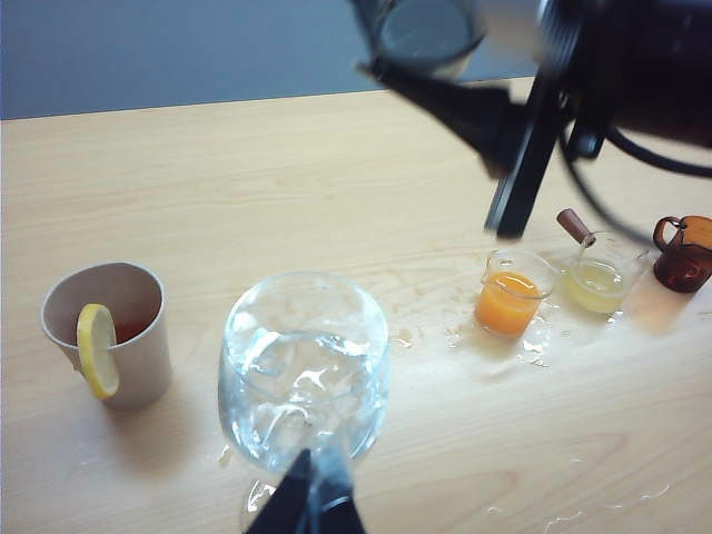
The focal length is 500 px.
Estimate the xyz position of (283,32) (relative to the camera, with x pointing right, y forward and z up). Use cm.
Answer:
(-10.7, 65.9, 30.6)

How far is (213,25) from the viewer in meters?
0.623

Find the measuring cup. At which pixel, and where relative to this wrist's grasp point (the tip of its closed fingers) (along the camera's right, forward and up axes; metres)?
(429, 27), offset (0.037, 0.128, 0.144)

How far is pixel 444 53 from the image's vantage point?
21.9 centimetres

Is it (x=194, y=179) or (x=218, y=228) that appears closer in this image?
(x=218, y=228)

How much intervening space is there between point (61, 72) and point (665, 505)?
2.437 feet

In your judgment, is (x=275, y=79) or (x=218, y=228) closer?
(x=218, y=228)

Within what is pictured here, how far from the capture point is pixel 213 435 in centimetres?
37.0

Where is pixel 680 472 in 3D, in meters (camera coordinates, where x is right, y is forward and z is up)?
(0.243, 0.390, -0.158)

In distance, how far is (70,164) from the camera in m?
0.566

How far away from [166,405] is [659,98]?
36.4cm

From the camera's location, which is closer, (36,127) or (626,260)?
(626,260)

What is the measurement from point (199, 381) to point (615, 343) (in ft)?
1.220

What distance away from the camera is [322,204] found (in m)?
0.567

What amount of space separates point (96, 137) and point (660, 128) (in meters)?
0.605

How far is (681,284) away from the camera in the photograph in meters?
0.522

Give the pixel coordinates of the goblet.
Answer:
[303, 368]

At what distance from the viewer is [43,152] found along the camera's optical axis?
0.575m

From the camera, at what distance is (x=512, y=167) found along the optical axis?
0.211 m
